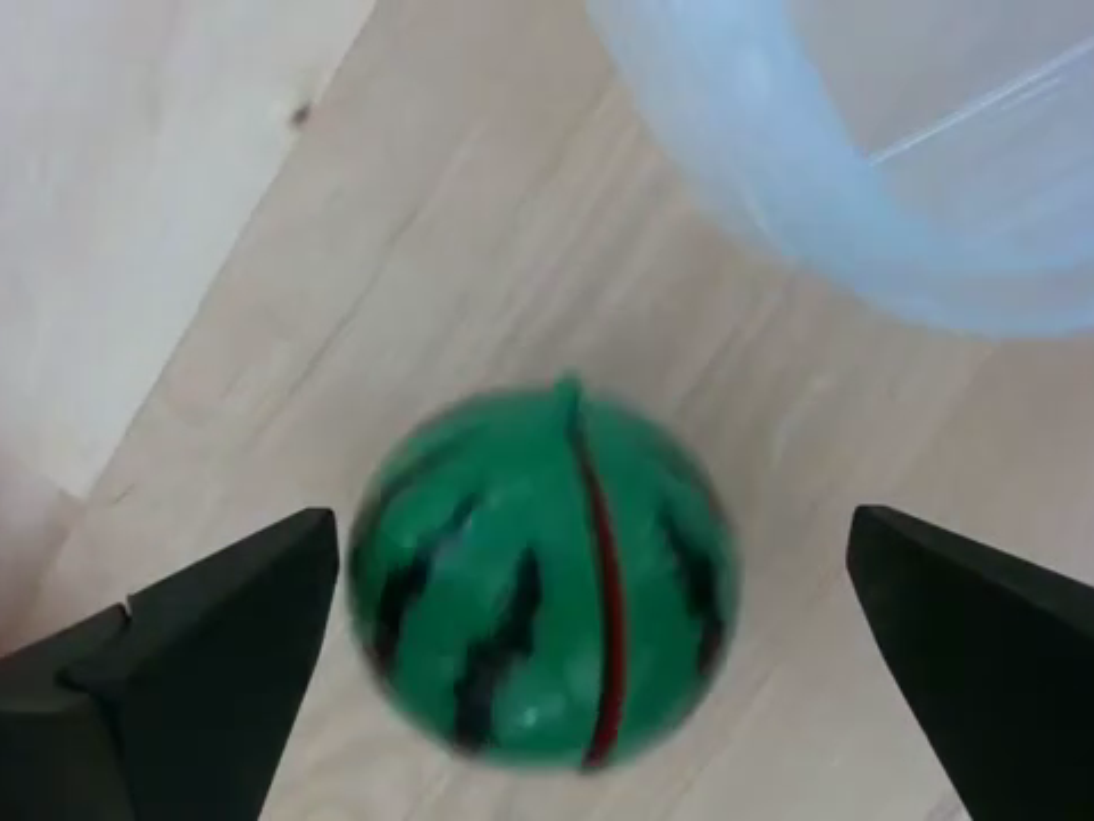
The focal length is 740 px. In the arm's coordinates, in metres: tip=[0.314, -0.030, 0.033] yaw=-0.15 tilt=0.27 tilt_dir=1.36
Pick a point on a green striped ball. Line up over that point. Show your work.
Green striped ball: at (543, 568)
Spot straight below the gripper: (600, 547)
Offset right in the image: about -0.009 m
Offset up in the image: about -0.001 m
Image right, in the arm's axes = (cos(yaw), sin(yaw)) = (cos(-0.15), sin(-0.15)) = (0.989, -0.149)
Image up, in the arm's axes = (-sin(yaw), cos(yaw)) = (0.149, 0.989)
Move = offset right * image right + offset up * image up = -0.009 * (0.989, -0.149) + (-0.001) * (0.149, 0.989) = (-0.009, 0.000) m
Goal = tip + move = (0.314, -0.030) + (-0.009, 0.000) = (0.305, -0.030) m
Length of the move = sqrt((-0.009)^2 + 0.000^2) = 0.009 m
Lined up before moving (within 0.02 m)? 0.009 < 0.02, so yes
